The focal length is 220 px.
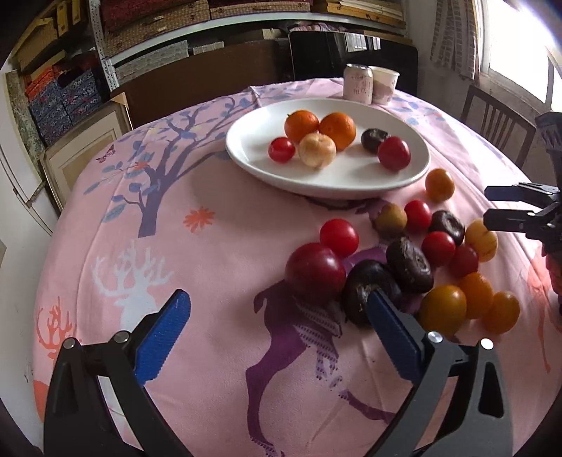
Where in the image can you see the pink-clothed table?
(197, 246)

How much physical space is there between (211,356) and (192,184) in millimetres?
191

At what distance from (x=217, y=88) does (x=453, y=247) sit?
1131mm

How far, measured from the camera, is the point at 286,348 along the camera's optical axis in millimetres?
126

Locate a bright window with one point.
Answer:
(519, 38)

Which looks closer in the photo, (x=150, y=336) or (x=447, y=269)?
(x=150, y=336)

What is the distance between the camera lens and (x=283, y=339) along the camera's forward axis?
0.427 ft

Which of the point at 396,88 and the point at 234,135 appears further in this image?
the point at 396,88

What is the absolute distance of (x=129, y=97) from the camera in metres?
0.723

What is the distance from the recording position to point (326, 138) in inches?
8.28

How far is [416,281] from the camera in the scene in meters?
0.121

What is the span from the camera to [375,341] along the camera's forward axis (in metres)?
0.121

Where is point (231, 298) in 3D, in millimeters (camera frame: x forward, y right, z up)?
(151, -34, -49)

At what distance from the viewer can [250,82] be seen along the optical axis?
2.975ft

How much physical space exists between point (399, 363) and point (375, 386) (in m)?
0.059

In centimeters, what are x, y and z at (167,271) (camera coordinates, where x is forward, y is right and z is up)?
(16.8, -9.6, -3.4)

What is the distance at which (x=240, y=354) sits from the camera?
0.410 feet

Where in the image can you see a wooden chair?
(498, 127)

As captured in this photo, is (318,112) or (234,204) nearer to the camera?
(234,204)

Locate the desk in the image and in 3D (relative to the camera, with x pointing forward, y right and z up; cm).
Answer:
(210, 266), at (16.9, -5.5, -2.9)

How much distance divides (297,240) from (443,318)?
0.127 metres
